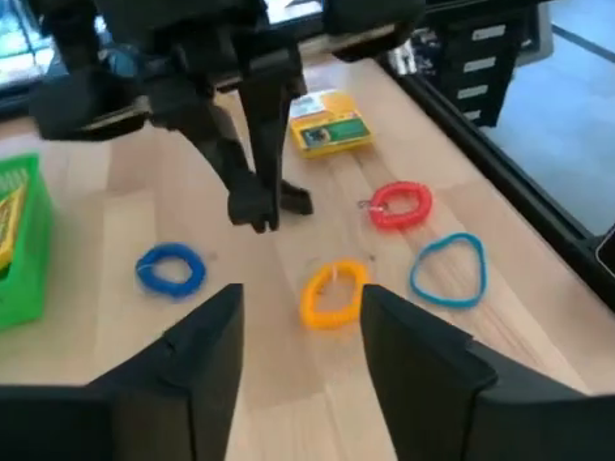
How far is it, along the gripper's heading, from the fingertips to the yellow box at <329, 128> (centimeters)? -> The forward offset of the yellow box at <329, 128> from the gripper's fingertips along the approach axis is 32.9 cm.
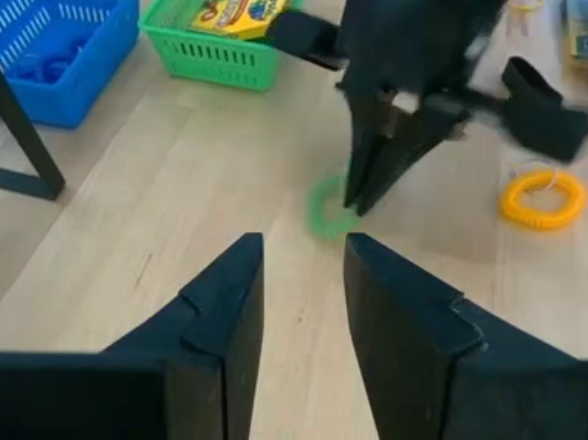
How far is it, along the gripper's heading, from the fingertips to the blue basket at <57, 20> (centimeters)? -> The forward offset of the blue basket at <57, 20> from the gripper's fingertips along the approach axis is 39.1 cm.
